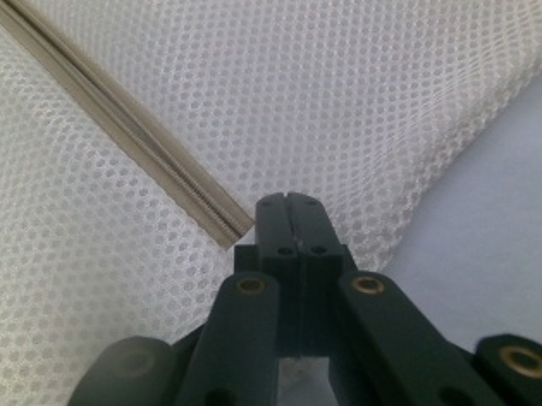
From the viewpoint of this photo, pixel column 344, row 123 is 115 mm away.
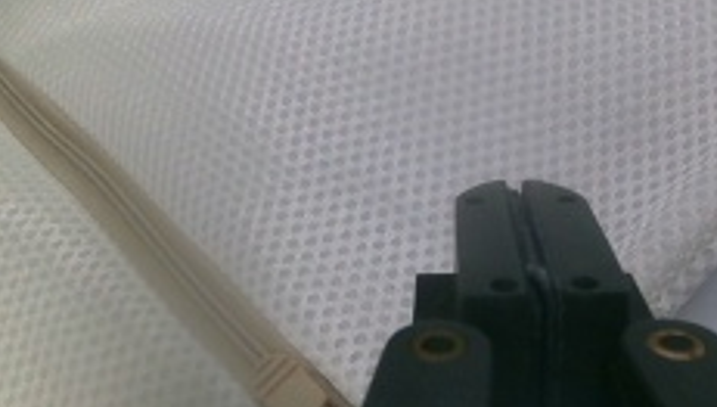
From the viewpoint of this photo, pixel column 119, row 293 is 172 mm away.
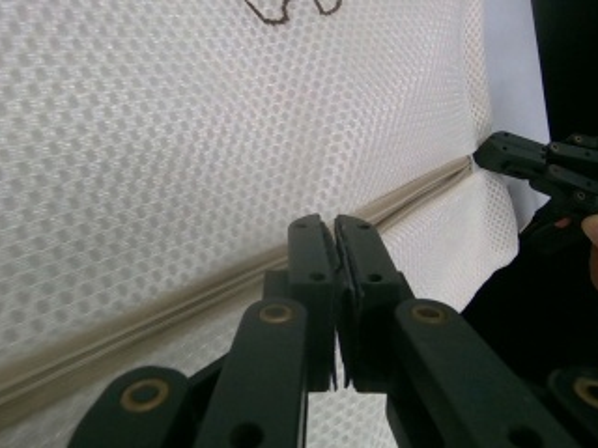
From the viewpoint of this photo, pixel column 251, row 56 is 137 mm away.
